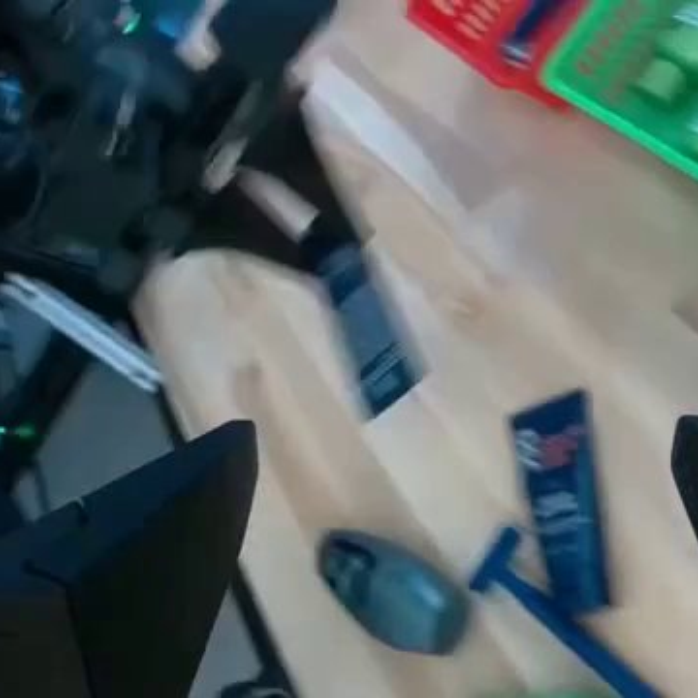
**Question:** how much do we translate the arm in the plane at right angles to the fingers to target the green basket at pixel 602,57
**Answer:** Jog 80 mm right and 80 mm up.

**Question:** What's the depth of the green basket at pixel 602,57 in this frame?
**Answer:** Estimated at 314 mm.

